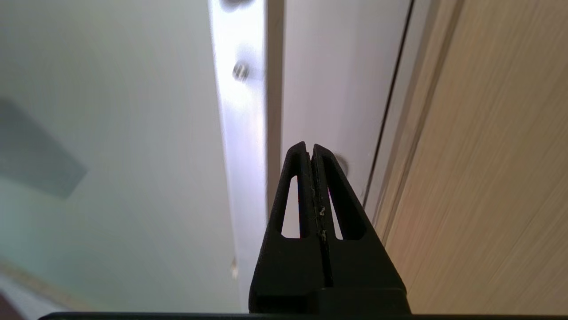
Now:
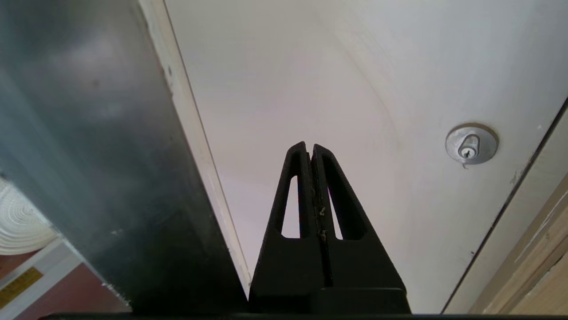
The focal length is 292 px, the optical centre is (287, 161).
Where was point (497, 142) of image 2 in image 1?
[347, 168]
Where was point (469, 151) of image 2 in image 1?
hidden
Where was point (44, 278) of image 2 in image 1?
out of view
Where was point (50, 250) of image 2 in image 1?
out of view
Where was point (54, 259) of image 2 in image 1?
out of view
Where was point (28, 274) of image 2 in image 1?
out of view
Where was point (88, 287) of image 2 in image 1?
out of view
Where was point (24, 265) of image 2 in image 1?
out of view
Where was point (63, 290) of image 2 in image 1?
out of view
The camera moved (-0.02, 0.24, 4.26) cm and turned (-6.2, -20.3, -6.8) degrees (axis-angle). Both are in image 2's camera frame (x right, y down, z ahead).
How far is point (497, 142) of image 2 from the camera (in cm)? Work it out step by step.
Same point in image 1: (347, 168)
Lens distortion: small
Without the rotation = (347, 168) rotated by (6.2, 20.3, 6.8) degrees = (469, 150)
Parallax in x = 469 − 497 = -28 px
Pixels from centre = 469 − 287 = 182 px
Depth = (focal length × move right − pixels from centre × move ahead) ÷ parallax = (292 × (-0.02) − 182 × 4.26) ÷ (-28) = (-5.84 − 775.32) ÷ (-28) = -781.16 ÷ (-28) = 27.9 cm
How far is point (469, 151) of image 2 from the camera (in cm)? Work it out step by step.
Same point in image 1: hidden, so can't triangulate
Depth ≈ 29.4 cm
